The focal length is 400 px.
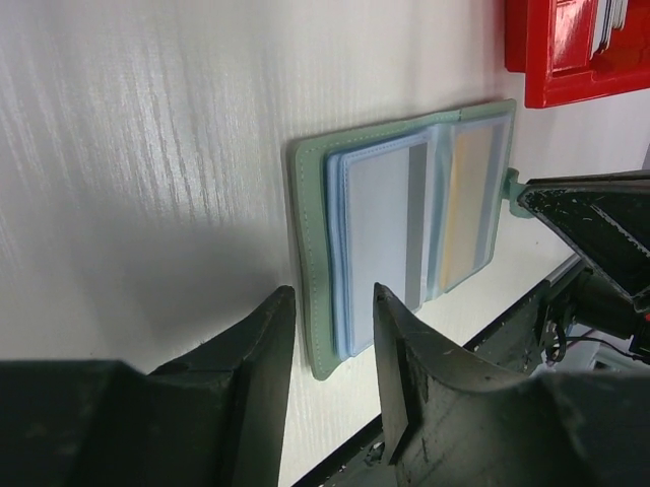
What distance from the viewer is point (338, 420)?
0.206 m

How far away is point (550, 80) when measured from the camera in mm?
187

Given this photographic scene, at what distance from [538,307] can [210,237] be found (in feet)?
1.215

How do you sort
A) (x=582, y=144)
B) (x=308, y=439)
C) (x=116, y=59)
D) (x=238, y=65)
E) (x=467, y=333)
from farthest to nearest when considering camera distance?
(x=582, y=144) → (x=467, y=333) → (x=308, y=439) → (x=238, y=65) → (x=116, y=59)

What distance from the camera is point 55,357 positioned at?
102 millimetres

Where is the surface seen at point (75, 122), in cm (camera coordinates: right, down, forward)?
(-5.9, -2.8, 9.0)

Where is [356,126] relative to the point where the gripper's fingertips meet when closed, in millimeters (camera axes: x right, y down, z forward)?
(9, -65, 5)

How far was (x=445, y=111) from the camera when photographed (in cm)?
19.2

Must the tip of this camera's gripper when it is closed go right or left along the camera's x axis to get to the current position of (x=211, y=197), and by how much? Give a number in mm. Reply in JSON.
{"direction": "left", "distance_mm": 37}

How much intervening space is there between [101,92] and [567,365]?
671 millimetres

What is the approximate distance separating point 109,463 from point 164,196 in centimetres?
8.5

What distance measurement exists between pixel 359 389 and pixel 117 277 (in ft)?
0.472

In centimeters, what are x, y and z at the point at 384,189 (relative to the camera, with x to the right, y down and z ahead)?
(2.3, -2.3, 16.8)

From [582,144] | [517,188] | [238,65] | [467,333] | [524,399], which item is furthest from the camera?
[582,144]

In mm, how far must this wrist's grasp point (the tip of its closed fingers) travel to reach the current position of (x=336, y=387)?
69

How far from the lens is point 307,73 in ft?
0.428

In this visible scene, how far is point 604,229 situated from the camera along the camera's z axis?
21.3cm

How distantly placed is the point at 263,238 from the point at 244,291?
0.020m

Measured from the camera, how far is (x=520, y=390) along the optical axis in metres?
0.038

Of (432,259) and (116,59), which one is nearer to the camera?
(116,59)

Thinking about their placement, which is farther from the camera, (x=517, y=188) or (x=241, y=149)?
(x=517, y=188)

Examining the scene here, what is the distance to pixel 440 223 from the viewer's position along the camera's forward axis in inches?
8.22

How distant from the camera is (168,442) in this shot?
4.7 centimetres

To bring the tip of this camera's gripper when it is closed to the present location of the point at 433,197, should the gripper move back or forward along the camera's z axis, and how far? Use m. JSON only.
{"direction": "forward", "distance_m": 0.047}

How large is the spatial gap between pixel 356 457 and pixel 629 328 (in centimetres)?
34.7

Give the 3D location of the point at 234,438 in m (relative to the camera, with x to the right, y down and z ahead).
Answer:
(-0.016, 0.032, 0.064)
